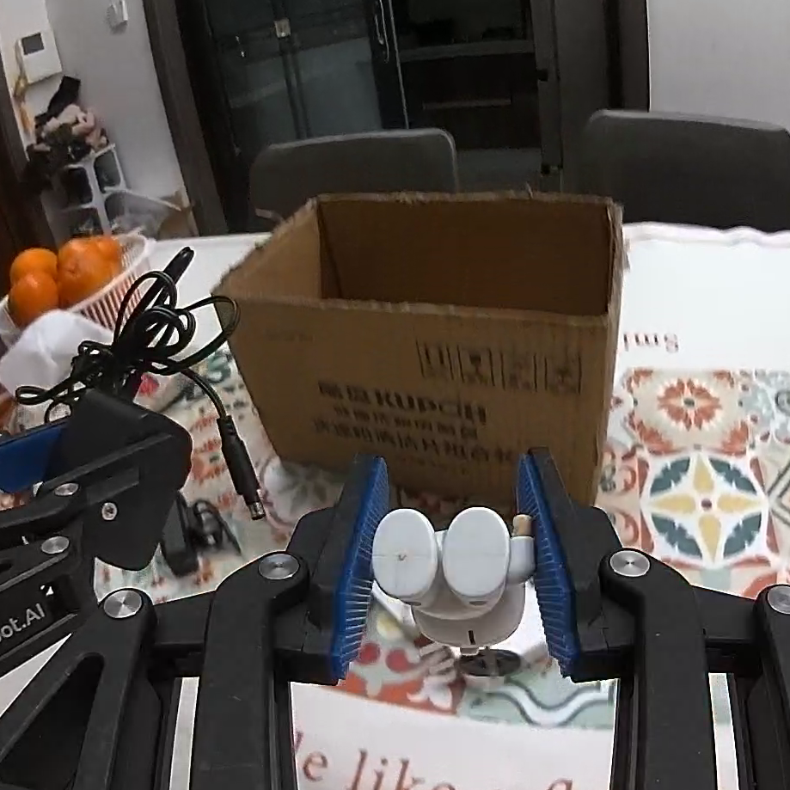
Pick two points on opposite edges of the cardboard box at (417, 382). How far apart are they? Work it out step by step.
True size: about 20.8 cm
Edge pixels: (416, 491), (421, 195)
Size in the image = sqrt((421 - 416)^2 + (491 - 195)^2) = 296 px
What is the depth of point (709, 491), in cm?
30.9
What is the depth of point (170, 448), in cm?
14.0
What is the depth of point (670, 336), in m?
0.45
